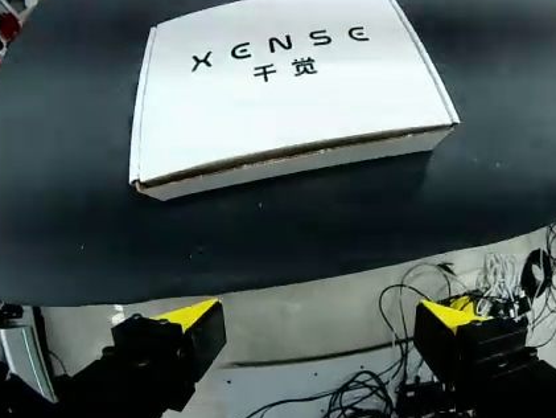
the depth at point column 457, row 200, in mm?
~166 millimetres

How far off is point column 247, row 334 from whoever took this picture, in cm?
~86.8 centimetres

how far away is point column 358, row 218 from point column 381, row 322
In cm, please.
~79.6 centimetres

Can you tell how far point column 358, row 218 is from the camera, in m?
~0.172 metres

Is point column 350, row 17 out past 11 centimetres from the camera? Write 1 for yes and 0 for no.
1

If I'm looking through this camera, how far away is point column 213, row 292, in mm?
~173 millimetres

